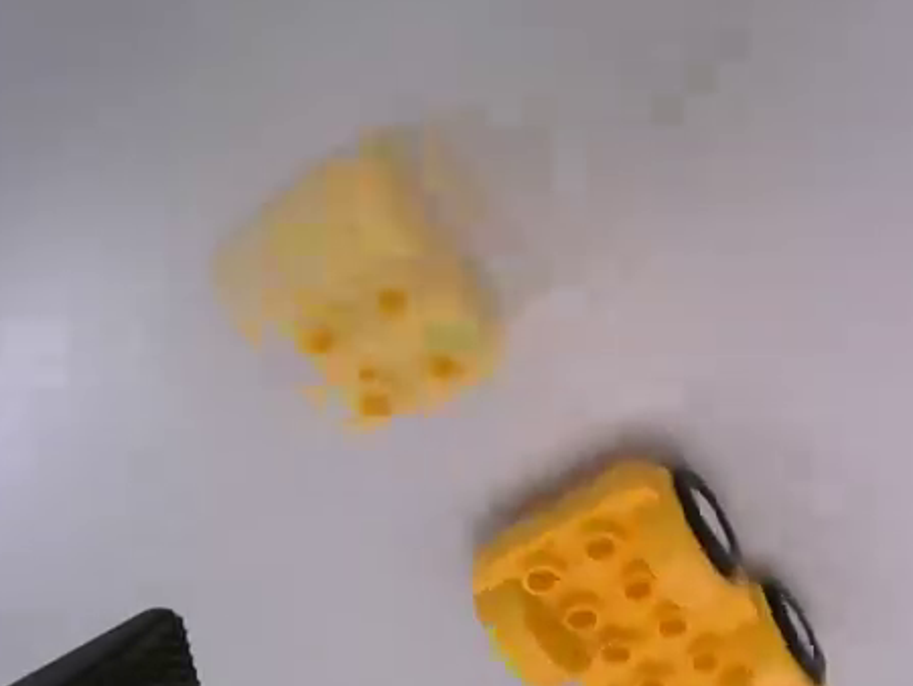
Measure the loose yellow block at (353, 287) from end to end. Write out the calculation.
True span ≈ 5.2 cm
Endpoints: (307, 171), (405, 414)
Span in pixels = √((405 - 307)² + (414 - 171)²) = 262 px
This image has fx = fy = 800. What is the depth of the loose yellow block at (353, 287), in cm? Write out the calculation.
Distance = focal length × true span / span in pixels = 800 × 5.2 / 262 = 15.9 cm
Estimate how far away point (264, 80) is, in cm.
14.5
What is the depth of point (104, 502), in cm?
19.4
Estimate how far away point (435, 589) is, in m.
0.212
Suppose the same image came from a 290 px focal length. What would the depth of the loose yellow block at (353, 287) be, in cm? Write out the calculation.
Distance = focal length × true span / span in pixels = 290 × 5.2 / 262 = 5.8 cm
